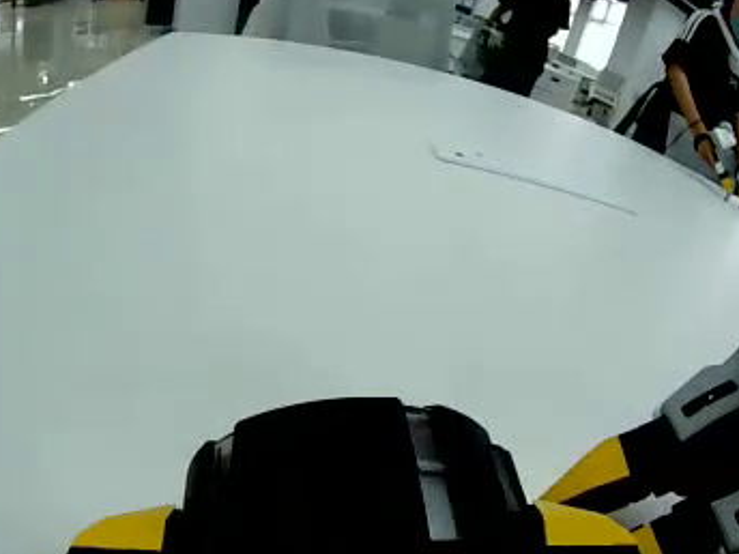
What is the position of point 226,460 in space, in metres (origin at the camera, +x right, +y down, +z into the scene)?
(-0.029, 0.037, 0.084)

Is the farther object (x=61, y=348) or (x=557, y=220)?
(x=557, y=220)

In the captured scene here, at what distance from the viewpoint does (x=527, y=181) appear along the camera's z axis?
49.7 centimetres

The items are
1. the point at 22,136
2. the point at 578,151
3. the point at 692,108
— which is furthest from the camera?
the point at 692,108

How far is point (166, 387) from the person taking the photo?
175 mm

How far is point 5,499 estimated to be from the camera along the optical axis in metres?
0.11

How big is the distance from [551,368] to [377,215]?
0.547 ft

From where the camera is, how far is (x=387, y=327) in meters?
0.24

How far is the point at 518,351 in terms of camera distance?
25.0cm

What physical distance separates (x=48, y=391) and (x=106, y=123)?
0.32m

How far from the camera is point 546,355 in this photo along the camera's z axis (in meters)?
0.25

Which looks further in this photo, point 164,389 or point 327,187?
point 327,187

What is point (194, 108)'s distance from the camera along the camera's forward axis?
44.4cm

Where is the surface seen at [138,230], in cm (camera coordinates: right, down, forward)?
(-14.2, -3.0, 25.5)

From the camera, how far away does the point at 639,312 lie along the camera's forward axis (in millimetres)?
327

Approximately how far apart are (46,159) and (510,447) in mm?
393

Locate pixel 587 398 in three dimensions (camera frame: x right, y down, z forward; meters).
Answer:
(0.124, 0.068, 0.231)

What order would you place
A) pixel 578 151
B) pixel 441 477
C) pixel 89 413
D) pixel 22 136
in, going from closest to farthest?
pixel 441 477 < pixel 89 413 < pixel 22 136 < pixel 578 151

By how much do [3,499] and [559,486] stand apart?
216mm

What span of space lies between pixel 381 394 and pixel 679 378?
0.758 feet

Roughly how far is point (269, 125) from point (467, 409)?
1.159 feet

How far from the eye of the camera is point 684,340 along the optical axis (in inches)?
12.34

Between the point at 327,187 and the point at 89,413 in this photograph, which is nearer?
the point at 89,413
